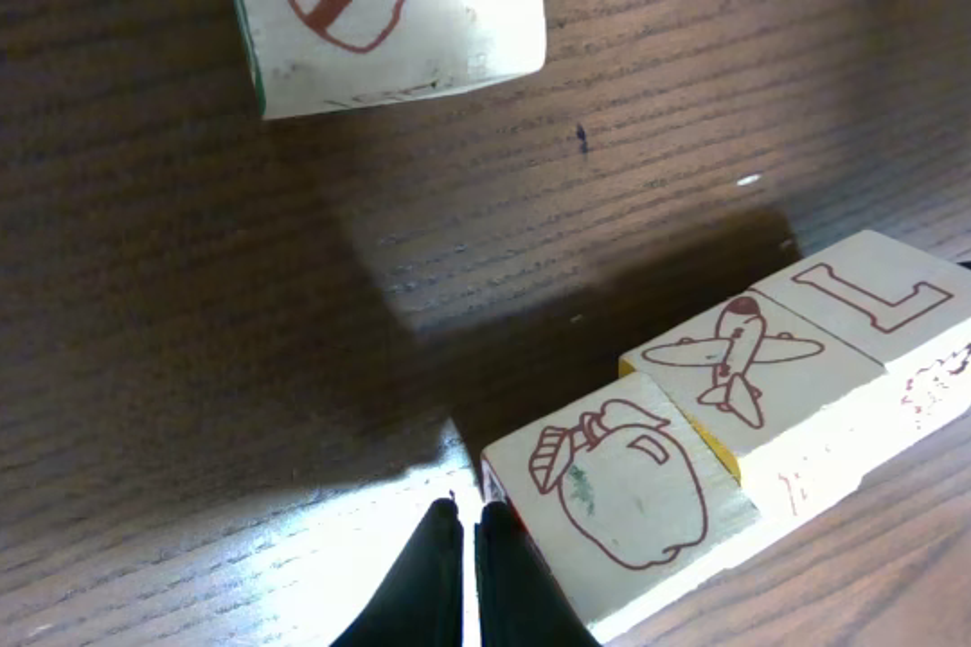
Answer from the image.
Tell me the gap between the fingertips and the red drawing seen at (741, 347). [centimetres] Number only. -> 5.4
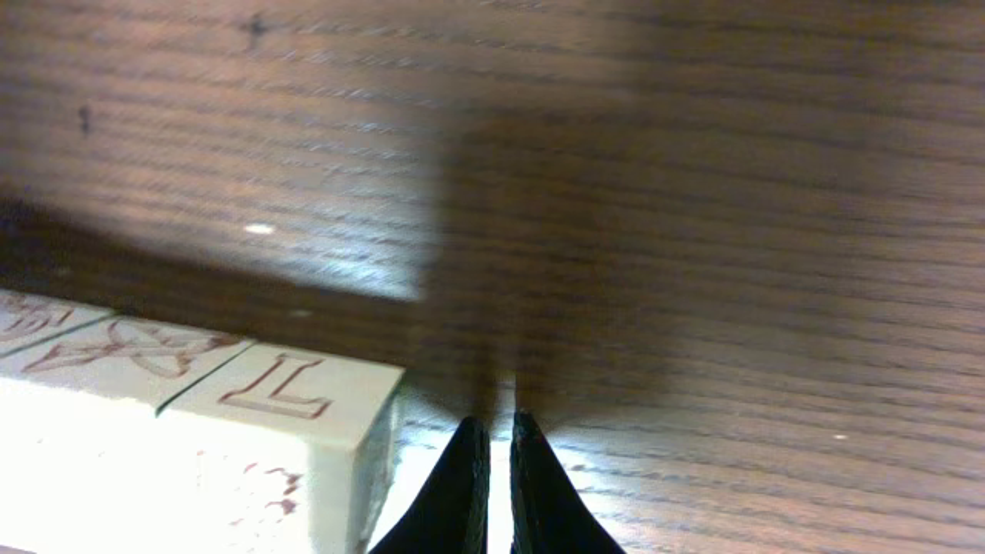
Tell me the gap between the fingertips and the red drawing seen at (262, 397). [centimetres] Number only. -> 4.2
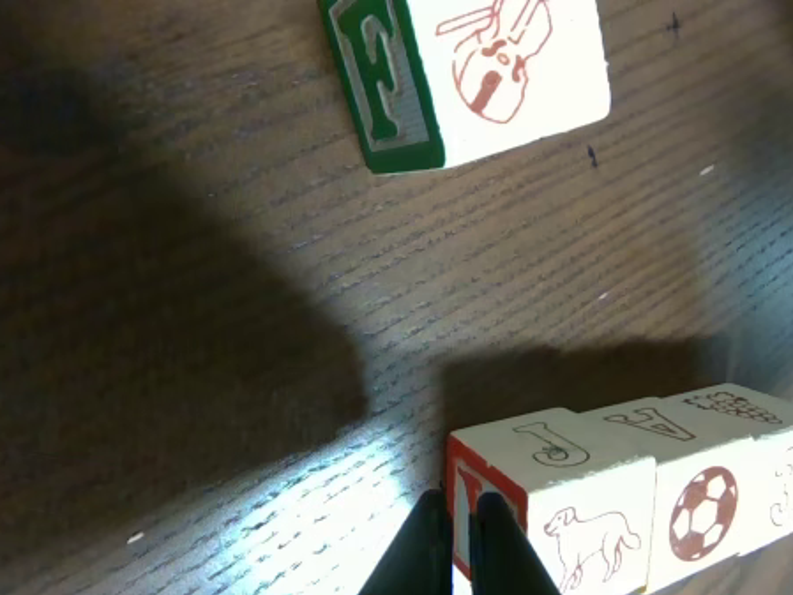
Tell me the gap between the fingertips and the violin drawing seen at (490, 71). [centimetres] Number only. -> 7.0
